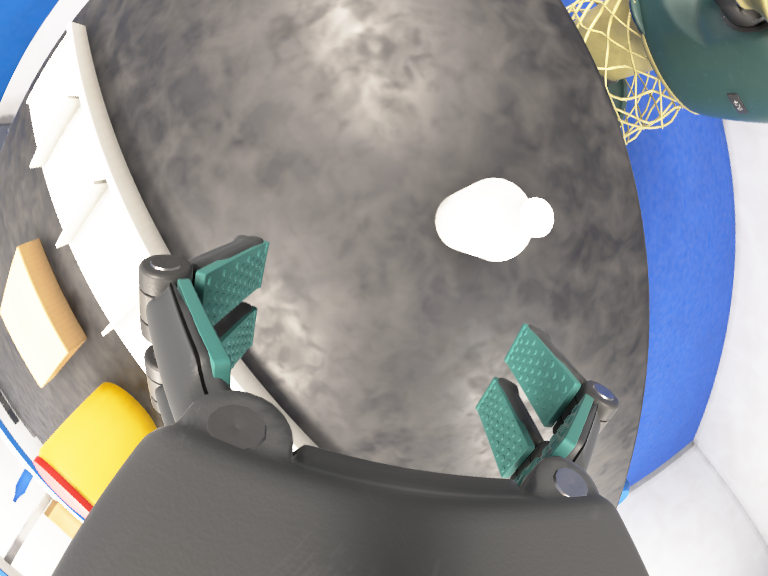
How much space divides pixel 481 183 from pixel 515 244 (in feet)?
0.160

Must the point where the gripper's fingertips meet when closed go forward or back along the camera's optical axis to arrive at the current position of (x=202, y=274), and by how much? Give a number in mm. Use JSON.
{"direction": "back", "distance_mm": 56}

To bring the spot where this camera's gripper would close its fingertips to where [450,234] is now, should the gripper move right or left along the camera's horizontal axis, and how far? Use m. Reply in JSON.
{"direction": "right", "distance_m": 0.053}

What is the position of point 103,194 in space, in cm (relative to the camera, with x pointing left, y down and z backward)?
(35.9, -12.0, -25.7)

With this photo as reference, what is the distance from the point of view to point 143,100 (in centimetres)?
23.8

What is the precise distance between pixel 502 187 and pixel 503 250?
0.042 m

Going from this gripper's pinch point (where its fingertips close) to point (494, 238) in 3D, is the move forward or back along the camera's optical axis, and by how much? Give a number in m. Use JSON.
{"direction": "forward", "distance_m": 0.052}

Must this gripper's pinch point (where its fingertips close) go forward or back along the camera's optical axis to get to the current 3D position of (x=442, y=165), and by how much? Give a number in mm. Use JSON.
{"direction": "forward", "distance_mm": 150}

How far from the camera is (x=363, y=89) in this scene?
0.251 m

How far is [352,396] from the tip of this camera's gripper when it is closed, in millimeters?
281

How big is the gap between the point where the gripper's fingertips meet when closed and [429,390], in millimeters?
277

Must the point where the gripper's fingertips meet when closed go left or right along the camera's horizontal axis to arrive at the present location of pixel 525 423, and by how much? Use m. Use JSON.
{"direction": "right", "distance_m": 0.056}

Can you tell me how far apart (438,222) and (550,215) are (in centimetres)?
14.2

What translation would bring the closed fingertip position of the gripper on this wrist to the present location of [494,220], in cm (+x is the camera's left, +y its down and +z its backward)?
(-6.6, -6.1, -4.2)

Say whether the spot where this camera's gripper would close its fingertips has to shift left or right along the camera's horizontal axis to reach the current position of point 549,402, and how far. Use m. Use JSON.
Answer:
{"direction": "right", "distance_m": 0.058}

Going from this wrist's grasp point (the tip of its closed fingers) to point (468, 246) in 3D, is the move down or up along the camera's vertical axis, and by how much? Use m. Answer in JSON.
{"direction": "up", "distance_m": 0.049}

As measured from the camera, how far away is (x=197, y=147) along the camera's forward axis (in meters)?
0.266

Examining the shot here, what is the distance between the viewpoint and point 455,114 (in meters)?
0.259

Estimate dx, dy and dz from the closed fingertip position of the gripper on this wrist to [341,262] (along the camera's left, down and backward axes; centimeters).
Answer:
(4.5, -4.7, -18.6)

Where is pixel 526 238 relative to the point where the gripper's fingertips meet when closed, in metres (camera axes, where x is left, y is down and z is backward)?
(-0.089, -0.052, -0.048)
